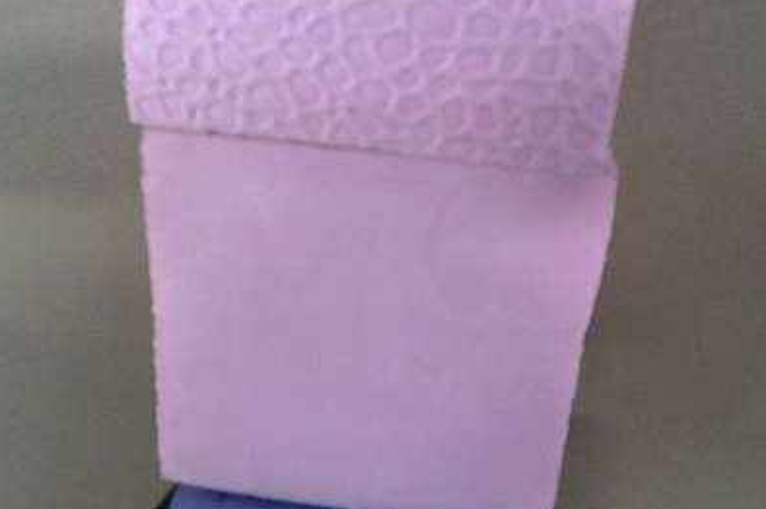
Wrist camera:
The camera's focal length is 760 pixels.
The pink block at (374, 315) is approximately 62 millimetres in width.
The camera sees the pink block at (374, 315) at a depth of 107 millimetres.
